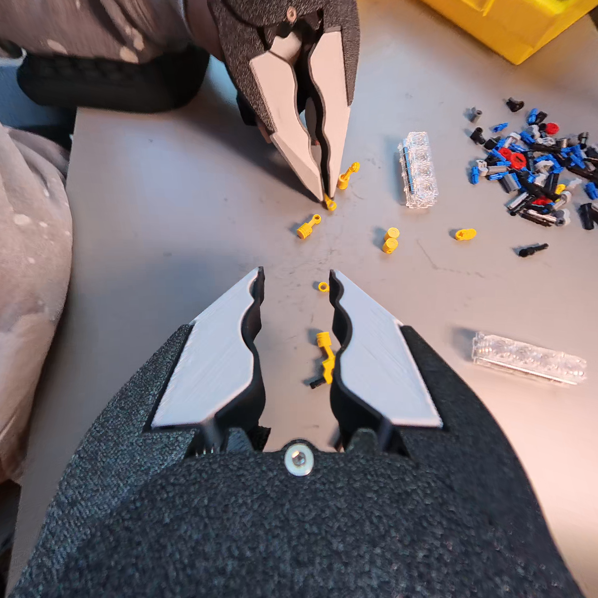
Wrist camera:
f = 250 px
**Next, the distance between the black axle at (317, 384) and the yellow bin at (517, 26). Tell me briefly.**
Best guess: 390 millimetres.

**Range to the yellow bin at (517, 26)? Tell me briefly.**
About 245 millimetres.

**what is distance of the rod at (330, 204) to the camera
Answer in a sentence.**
Its depth is about 221 millimetres.

